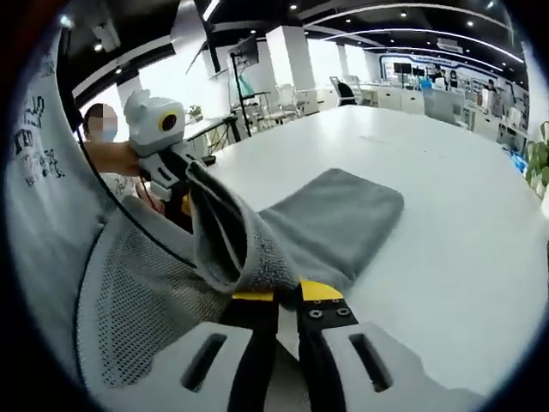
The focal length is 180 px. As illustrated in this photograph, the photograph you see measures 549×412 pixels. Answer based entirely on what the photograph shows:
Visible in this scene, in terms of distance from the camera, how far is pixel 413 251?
0.20 metres

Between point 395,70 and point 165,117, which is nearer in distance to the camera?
point 165,117

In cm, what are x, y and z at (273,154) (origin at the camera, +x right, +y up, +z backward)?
(-3.2, 14.6, -56.4)

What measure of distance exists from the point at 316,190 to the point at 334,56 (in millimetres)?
6294

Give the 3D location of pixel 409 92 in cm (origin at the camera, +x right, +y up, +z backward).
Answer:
(198.9, 169.6, -194.7)

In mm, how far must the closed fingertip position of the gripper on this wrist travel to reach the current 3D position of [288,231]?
126

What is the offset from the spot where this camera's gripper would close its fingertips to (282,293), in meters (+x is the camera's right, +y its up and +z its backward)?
(-0.012, 0.001, 0.033)

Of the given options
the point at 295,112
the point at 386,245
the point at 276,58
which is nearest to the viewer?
the point at 386,245

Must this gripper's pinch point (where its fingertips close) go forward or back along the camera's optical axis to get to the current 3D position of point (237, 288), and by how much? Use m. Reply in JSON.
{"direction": "back", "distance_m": 0.040}

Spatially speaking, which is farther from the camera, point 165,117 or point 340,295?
point 165,117

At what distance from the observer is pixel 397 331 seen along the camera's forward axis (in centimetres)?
12.4

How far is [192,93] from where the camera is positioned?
10.124ft

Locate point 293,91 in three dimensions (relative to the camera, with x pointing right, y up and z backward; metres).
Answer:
(0.208, 2.152, -3.127)

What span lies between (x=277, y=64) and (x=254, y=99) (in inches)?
106.91

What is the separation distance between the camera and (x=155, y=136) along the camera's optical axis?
17.2 cm

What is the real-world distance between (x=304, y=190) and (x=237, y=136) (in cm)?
84.7

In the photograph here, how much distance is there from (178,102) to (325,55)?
19.936 feet

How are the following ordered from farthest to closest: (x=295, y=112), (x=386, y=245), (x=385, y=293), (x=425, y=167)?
(x=295, y=112) → (x=425, y=167) → (x=386, y=245) → (x=385, y=293)

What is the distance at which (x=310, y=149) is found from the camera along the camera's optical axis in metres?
0.54

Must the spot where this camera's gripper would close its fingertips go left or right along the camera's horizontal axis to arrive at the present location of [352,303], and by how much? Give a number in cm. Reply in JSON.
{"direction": "right", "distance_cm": 6.7}

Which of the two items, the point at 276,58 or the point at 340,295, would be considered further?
the point at 276,58

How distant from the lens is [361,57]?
182.28 inches

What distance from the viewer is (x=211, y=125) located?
722mm

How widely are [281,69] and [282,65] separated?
10.5 cm

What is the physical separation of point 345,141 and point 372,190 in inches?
12.50

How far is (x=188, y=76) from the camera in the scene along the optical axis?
2.89m

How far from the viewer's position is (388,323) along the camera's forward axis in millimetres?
136
